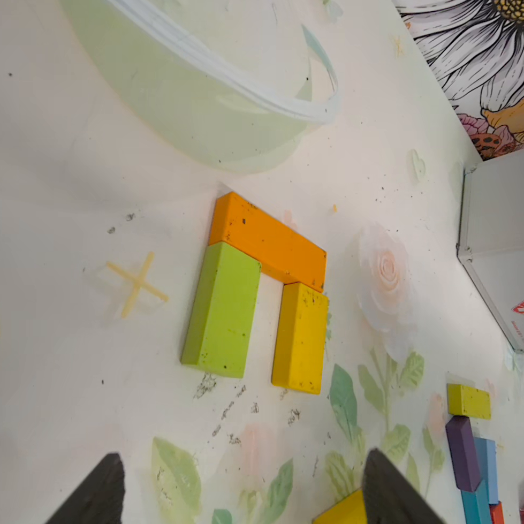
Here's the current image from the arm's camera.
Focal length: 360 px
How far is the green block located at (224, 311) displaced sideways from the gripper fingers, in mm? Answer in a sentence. To line the gripper up with the green block located at (224, 311), it needs to move 12 mm to the left.
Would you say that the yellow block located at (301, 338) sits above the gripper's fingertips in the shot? Yes.
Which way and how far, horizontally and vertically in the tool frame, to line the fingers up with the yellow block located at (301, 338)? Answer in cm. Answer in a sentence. To center the yellow block located at (301, 338) on the tool axis, the gripper moves 3.2 cm to the right and 4.4 cm down.
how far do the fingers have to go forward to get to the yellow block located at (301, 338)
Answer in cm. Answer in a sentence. To be level with the yellow block located at (301, 338), the gripper must still advance 11.5 cm.
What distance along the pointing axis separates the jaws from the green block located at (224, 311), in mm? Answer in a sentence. Looking down the gripper's axis, the fingertips are behind the green block located at (224, 311) by 92 mm.
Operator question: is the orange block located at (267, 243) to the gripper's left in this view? no
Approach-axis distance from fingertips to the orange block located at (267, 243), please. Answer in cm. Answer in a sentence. The fingertips would draw level with the orange block located at (267, 243) after a forward move of 13.2 cm.
